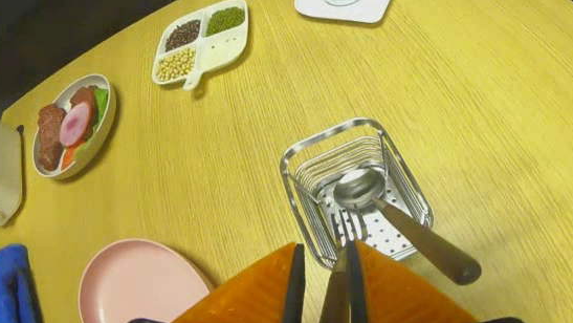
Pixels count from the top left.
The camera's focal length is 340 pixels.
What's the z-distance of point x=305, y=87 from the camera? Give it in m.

0.372

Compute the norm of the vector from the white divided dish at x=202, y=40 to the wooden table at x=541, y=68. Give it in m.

0.447

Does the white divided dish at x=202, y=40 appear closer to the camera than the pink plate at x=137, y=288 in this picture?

No.

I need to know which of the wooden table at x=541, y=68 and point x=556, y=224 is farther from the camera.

wooden table at x=541, y=68

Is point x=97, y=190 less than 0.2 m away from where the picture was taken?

No.

